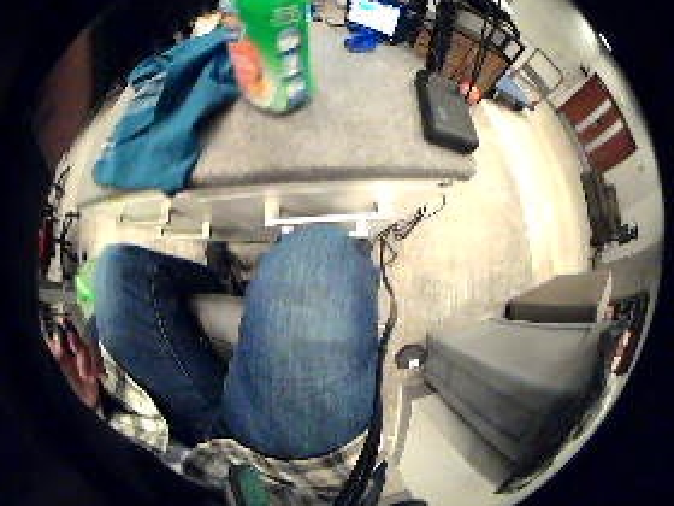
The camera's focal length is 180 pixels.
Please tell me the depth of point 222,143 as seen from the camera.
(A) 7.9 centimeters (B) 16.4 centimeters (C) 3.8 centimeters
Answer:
B
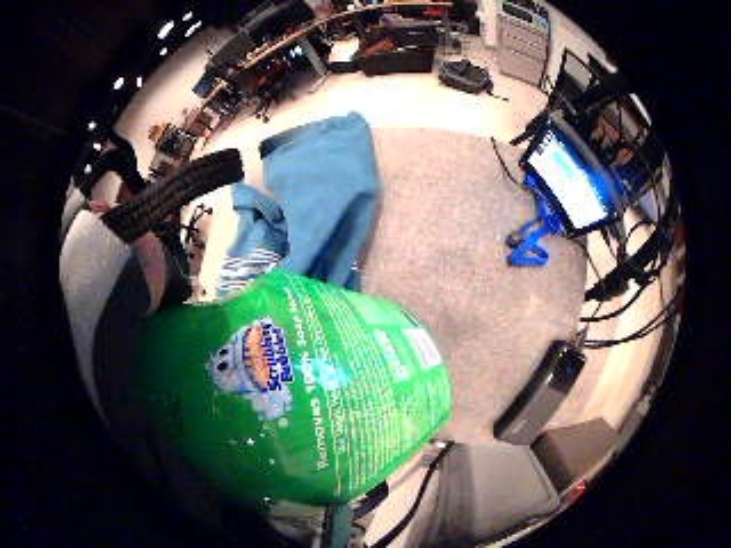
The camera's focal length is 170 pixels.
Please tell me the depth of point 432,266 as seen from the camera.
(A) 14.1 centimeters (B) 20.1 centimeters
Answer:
B
